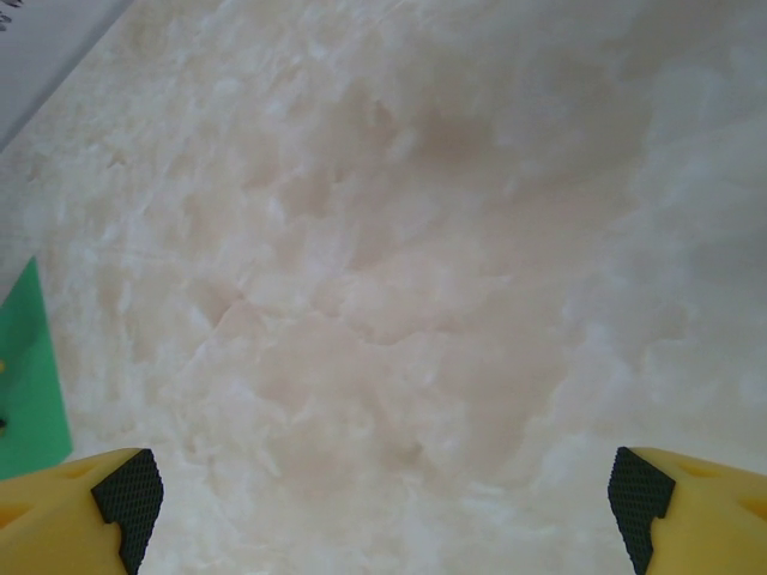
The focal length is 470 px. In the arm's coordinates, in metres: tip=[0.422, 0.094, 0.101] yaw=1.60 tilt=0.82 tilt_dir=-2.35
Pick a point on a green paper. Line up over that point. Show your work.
Green paper: pixel (36, 442)
Spot straight below the gripper: (536, 413)
Offset right in the picture ≈ -0.431 m
Offset up in the picture ≈ -0.059 m
Picture right, in the arm's axes = (cos(yaw), sin(yaw)) = (cos(1.60), sin(1.60)) = (-0.029, 1.000)
Picture up, in the arm's axes = (-sin(yaw), cos(yaw)) = (-1.000, -0.029)
Move = offset right · picture right + offset up · picture up = -0.431 · (-0.029, 1.000) + (-0.059) · (-1.000, -0.029) = (0.071, -0.429) m
Target = tip + move = (0.422, 0.094) + (0.071, -0.429) = (0.493, -0.335) m
Length of the move = √(0.071² + (-0.429)²) = 0.435 m
Lined up to begin with (within 0.02 m)? 0.435 ≥ 0.02, so no
